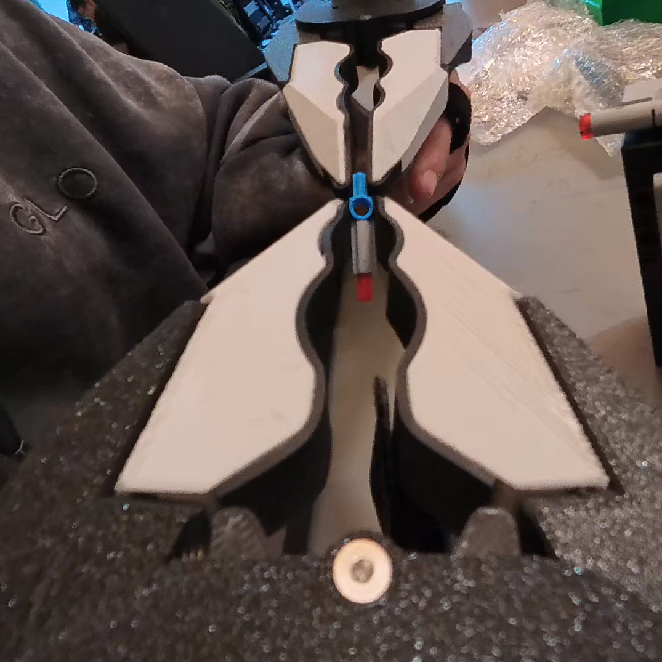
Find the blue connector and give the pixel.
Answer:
[359,202]

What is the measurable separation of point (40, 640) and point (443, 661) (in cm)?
3.8

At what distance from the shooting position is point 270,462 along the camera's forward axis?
0.071 metres

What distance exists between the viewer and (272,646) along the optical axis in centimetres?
5.2

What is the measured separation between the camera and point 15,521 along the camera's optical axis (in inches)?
2.66

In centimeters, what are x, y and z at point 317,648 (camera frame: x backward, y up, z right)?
(-5.2, -2.8, -0.1)

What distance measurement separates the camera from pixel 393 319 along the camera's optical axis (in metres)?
0.113

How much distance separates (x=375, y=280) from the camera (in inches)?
12.81

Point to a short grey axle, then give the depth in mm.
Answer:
(361, 249), 138 mm

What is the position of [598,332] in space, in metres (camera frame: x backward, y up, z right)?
(-0.220, 0.001, 0.124)

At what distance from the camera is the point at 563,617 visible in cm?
5.1

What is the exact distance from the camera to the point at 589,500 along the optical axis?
0.210ft

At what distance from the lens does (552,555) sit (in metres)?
0.060

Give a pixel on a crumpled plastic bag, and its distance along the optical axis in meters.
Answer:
(545,60), 0.363 meters
